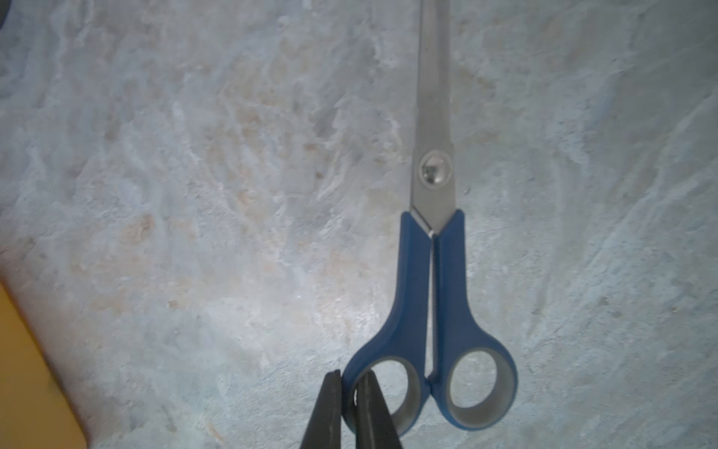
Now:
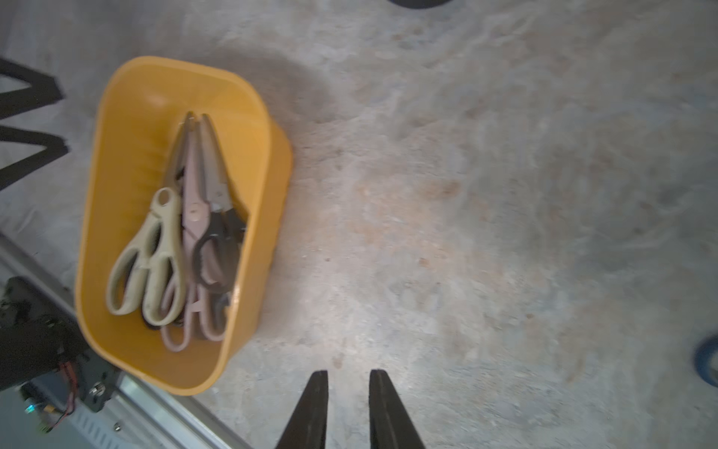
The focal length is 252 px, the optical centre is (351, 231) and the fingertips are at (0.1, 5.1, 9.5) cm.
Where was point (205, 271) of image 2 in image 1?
out of view
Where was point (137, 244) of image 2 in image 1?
out of view
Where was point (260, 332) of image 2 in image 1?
[96, 438]
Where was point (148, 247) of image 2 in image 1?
out of view
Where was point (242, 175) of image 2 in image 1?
out of view
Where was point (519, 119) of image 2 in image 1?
[154, 117]
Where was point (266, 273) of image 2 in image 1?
[57, 389]
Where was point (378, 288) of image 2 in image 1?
[156, 348]
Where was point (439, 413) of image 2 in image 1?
[273, 423]
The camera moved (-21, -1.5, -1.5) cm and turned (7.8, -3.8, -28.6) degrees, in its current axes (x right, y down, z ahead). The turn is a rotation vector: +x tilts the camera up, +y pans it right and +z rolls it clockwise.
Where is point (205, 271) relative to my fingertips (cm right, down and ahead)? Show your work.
Match in image 1: out of view, so can't triangulate
Estimated depth ≈ 24.1 cm
Right of the camera ≈ -14.0 cm
Down from the camera ≈ 3.6 cm
From the fingertips = (right, down, depth) - fingertips = (-14.0, 3.6, 24.1) - (0.1, 5.1, 9.5) = (-14.1, -1.5, 14.6) cm
Between the fingers? no
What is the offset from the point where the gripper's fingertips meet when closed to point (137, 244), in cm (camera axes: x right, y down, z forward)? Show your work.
Match in image 1: out of view, so can't triangulate
Estimated depth ≈ 24.6 cm
Right of the camera = (x - centre x) × depth / focal length = (137 - 351) × 24.6 / 252 = -20.9 cm
Down from the camera = (y - centre y) × depth / focal length = (244 - 231) × 24.6 / 252 = 1.3 cm
From the fingertips = (right, down, depth) - fingertips = (-20.9, 1.3, 24.6) - (0.1, 5.1, 9.5) = (-21.0, -3.8, 15.1) cm
Between the fingers? no
